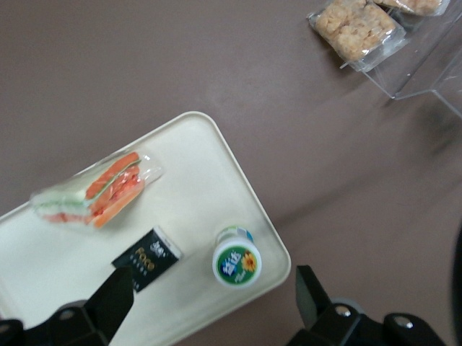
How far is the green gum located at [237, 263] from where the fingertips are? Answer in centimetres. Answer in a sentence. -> The Euclidean distance from the gripper fingertips to the green gum located at [237, 263] is 15.6 centimeters.
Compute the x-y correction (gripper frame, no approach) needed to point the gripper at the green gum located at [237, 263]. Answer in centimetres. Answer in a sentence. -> The alignment correction needed for the green gum located at [237, 263] in the tool frame is 1.3 centimeters right and 6.4 centimeters down.
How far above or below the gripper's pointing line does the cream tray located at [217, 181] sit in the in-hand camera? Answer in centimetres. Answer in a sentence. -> From the hand camera's perspective, the cream tray located at [217, 181] is offset from the gripper centerline by 1.3 centimeters up.
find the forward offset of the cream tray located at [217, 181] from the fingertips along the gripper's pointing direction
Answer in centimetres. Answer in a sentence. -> The forward offset of the cream tray located at [217, 181] from the gripper's fingertips along the gripper's pointing direction is 22.9 centimeters.
